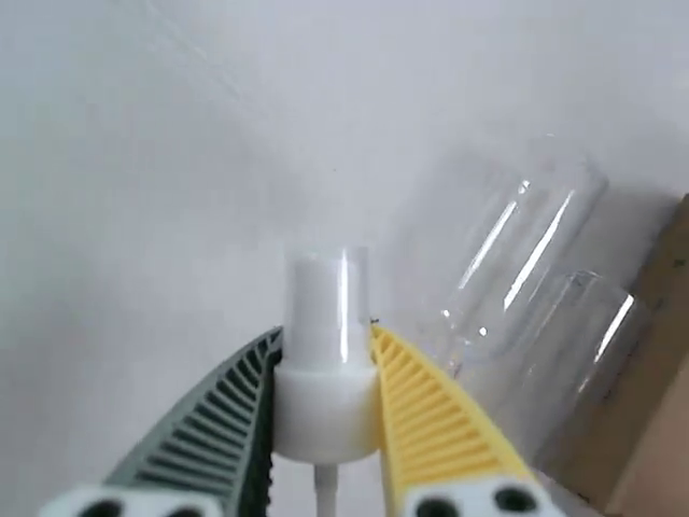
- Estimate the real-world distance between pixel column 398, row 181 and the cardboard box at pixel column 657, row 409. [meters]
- Just about 0.136 m.
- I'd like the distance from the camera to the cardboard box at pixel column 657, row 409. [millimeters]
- Somewhere near 174 mm.
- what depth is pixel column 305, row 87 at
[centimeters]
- I'd estimate 23.0 cm.
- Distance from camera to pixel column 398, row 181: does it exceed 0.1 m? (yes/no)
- Yes.
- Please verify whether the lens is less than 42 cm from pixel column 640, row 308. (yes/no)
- Yes.
